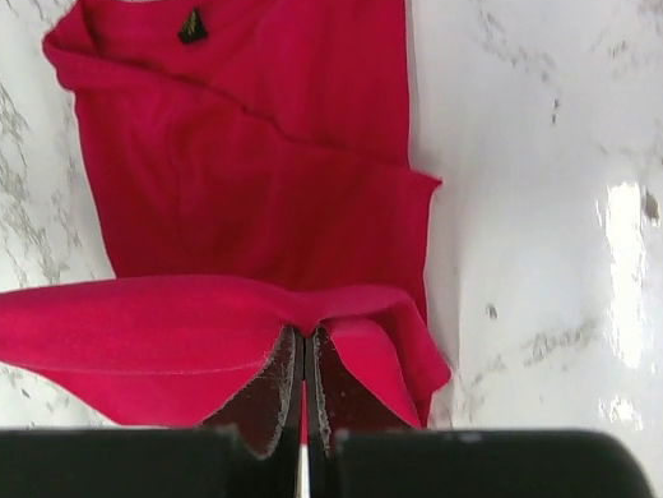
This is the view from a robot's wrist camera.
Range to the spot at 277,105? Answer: 0.255 meters from the camera.
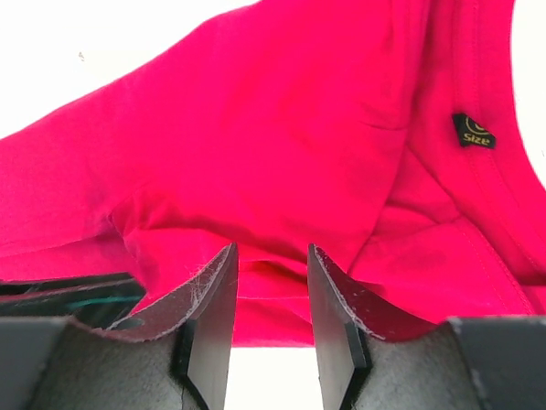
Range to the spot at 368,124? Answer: 0.176 meters from the camera.
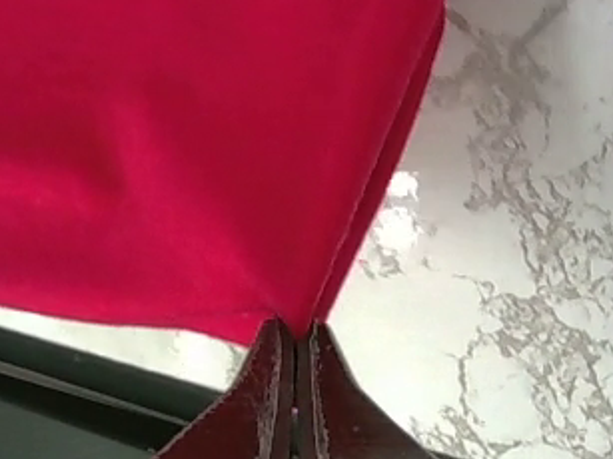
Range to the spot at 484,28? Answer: 0.181 meters from the camera.
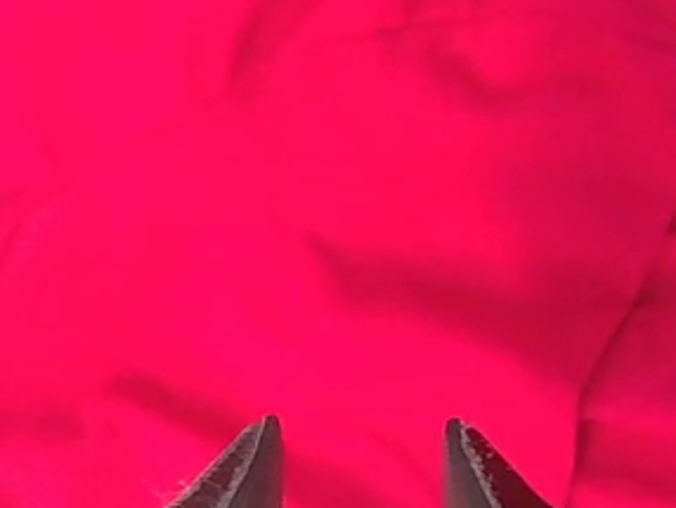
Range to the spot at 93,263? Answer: 0.254 meters from the camera.
